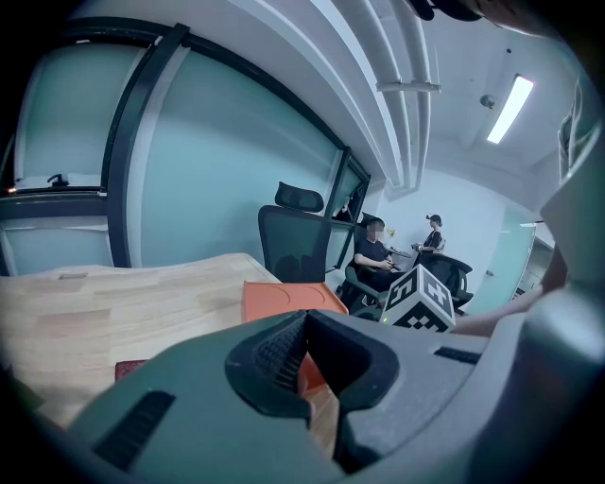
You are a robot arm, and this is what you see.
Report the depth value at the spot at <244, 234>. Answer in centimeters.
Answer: about 100.3 cm
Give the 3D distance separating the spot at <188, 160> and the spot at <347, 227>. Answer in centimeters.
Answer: about 211.5 cm
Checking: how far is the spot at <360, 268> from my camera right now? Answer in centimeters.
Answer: about 140.8 cm
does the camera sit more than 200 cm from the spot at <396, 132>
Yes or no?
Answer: no
